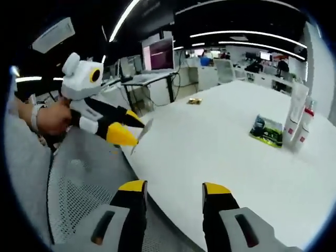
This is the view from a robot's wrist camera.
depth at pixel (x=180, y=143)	296 millimetres.
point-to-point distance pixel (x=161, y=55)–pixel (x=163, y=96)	1450 millimetres.
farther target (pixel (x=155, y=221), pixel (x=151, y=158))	Pixel (x=151, y=158).
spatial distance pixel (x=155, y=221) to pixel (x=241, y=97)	639 millimetres.
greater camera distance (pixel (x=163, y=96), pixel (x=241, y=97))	Pixel (x=163, y=96).
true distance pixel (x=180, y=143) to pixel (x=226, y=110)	251 millimetres.
